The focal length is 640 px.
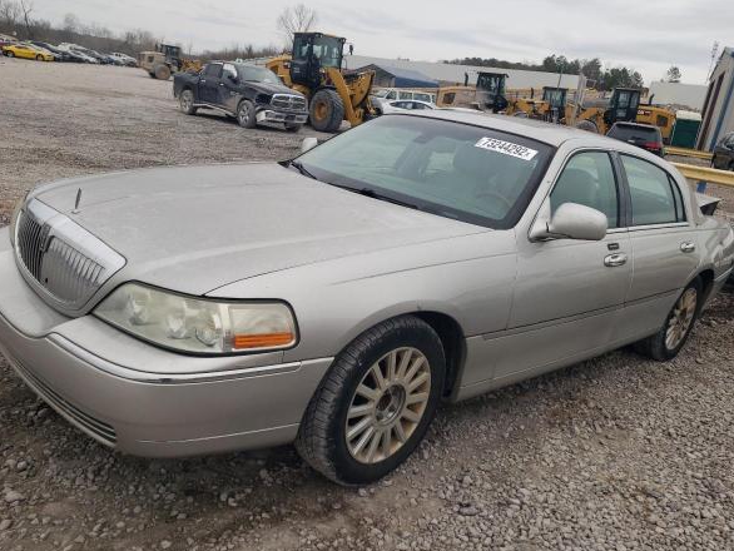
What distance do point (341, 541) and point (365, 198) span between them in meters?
1.57

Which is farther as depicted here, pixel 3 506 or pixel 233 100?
pixel 233 100

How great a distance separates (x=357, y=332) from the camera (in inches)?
91.8

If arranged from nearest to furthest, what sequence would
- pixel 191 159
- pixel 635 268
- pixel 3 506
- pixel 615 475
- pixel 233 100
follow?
pixel 3 506, pixel 615 475, pixel 635 268, pixel 191 159, pixel 233 100

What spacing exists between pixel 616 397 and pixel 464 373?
62.2 inches

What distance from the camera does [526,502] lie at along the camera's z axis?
2.75m

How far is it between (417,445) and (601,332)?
141cm

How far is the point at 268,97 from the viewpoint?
16853mm

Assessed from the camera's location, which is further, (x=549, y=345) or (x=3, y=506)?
(x=549, y=345)

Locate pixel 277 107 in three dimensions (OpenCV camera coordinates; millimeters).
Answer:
(-2350, -4425, 16848)

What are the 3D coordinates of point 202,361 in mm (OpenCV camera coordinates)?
(-531, 277, 2071)

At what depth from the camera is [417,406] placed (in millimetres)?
2761

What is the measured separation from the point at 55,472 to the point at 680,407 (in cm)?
346

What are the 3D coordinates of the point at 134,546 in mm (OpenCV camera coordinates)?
(-797, 930, 2201)

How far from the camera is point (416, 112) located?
13.2 feet

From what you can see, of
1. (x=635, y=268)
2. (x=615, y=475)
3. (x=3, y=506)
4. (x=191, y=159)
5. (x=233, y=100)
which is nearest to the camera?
(x=3, y=506)

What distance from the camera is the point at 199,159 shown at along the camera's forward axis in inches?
432

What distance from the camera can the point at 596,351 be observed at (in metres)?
3.69

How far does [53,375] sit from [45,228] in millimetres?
677

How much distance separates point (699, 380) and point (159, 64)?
5211 centimetres

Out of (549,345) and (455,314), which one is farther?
(549,345)

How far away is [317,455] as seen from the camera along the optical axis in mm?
2430

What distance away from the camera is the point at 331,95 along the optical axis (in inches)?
733
